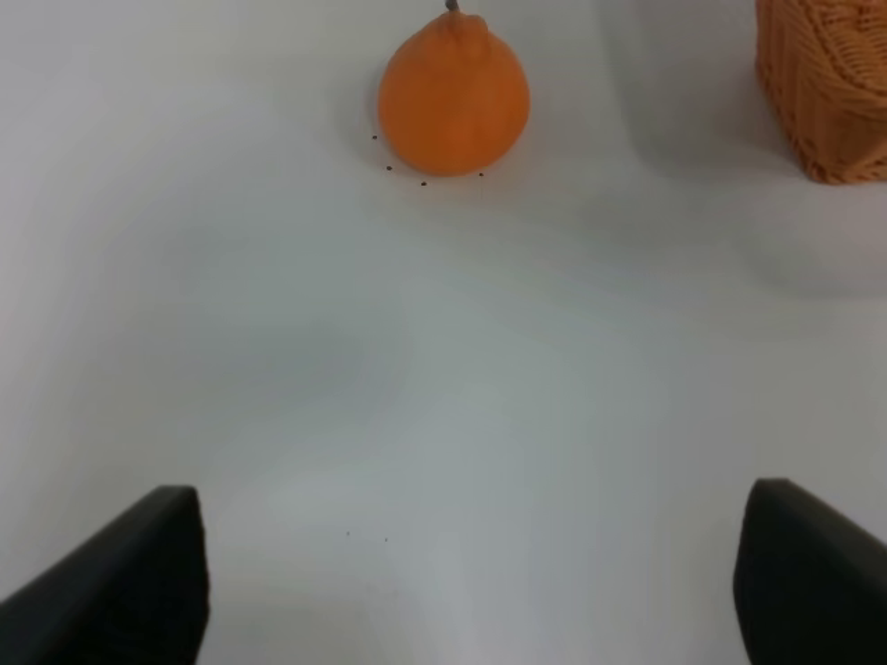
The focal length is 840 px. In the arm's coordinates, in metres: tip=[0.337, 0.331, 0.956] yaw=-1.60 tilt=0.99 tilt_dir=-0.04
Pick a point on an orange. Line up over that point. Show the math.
Orange: at (453, 97)
Spot straight below the gripper: below the image
Offset right in the image ~ 0.004 m
Offset up in the image ~ 0.296 m
Image right, in the arm's axes = (cos(yaw), sin(yaw)) = (cos(-1.60), sin(-1.60)) = (-0.029, -1.000)
Image up, in the arm's axes = (-sin(yaw), cos(yaw)) = (1.000, -0.029)
Move = offset right * image right + offset up * image up = 0.004 * (-0.029, -1.000) + 0.296 * (1.000, -0.029) = (0.296, -0.013) m
Target = tip + move = (0.337, 0.331) + (0.296, -0.013) = (0.633, 0.318) m
Length of the move = sqrt(0.296**2 + (-0.013)**2) = 0.296 m
Already lined up (within 0.02 m)? 0.296 >= 0.02, so no
